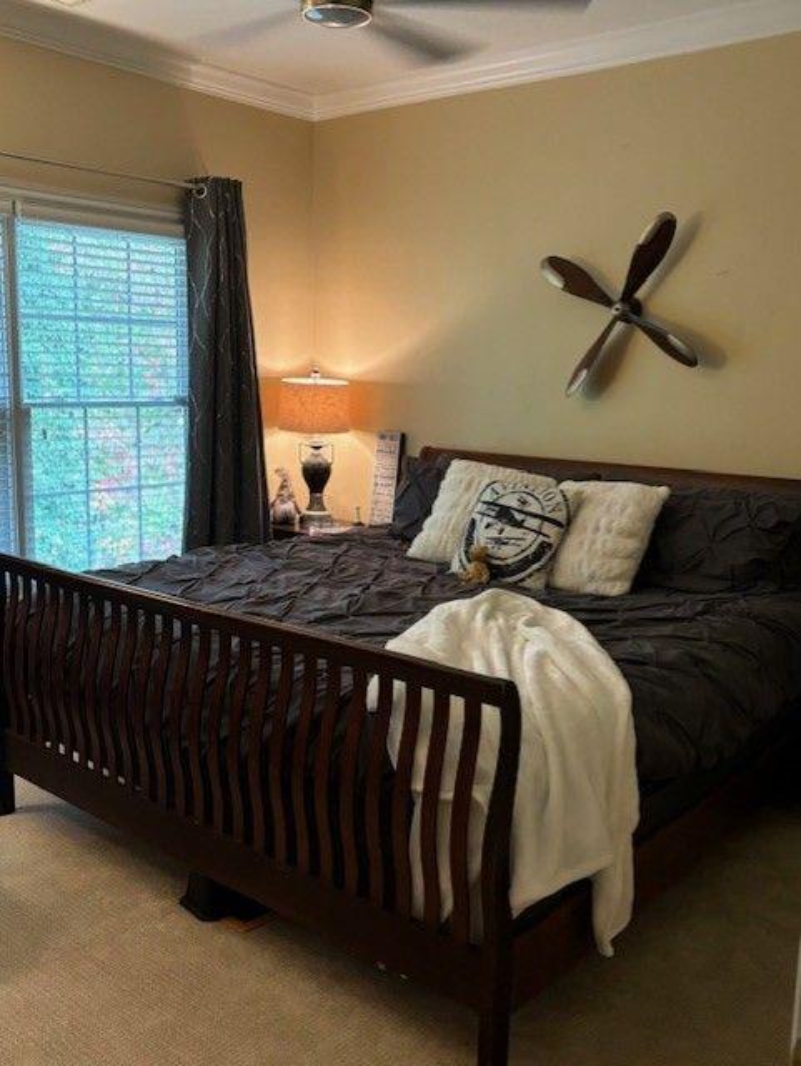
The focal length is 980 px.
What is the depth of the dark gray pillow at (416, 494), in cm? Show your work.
Edge pixels: (433, 455), (400, 540)
Real size ≈ 37.5 cm
Size in pixels = √((433 - 400)² + (540 - 455)²) = 91 px
Distance from the camera = focal length · real size / size in pixels = 980 · 37.5 / 91 = 403.8 cm
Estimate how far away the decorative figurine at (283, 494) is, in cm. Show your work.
Edge pixels: (283, 467), (283, 527)
Real size ≈ 28.6 cm
Size in pixels = 527 - 467 = 60 px
Distance from the camera = focal length · real size / size in pixels = 980 · 28.6 / 60 = 467.1 cm
